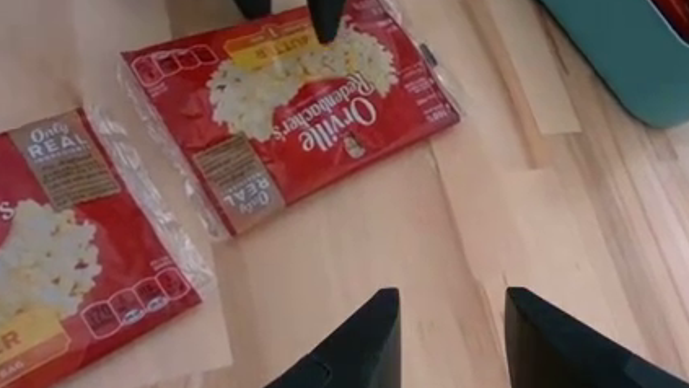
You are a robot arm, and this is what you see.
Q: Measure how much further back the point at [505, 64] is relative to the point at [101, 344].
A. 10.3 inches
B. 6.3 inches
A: B. 6.3 inches
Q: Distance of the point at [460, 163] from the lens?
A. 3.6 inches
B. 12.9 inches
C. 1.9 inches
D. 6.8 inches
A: B. 12.9 inches
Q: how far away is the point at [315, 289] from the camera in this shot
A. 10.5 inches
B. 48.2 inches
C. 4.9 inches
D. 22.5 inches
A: A. 10.5 inches
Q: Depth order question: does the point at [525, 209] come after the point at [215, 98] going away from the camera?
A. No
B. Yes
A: B. Yes
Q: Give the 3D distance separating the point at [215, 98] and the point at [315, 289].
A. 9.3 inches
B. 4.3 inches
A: B. 4.3 inches
